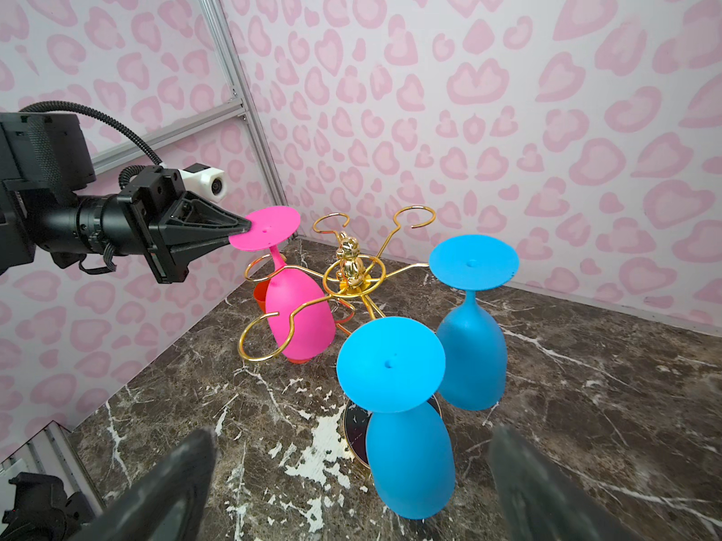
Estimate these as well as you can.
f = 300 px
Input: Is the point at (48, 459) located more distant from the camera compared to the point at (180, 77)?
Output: no
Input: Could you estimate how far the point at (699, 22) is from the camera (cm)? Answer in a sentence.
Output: Looking through the camera, the point at (699, 22) is about 38.1 centimeters away.
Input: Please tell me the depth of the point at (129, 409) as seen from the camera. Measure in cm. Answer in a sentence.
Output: From where the picture was taken, the point at (129, 409) is about 60.5 centimeters away.
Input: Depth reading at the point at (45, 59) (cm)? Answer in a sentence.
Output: The point at (45, 59) appears at a camera distance of 51.2 centimeters.
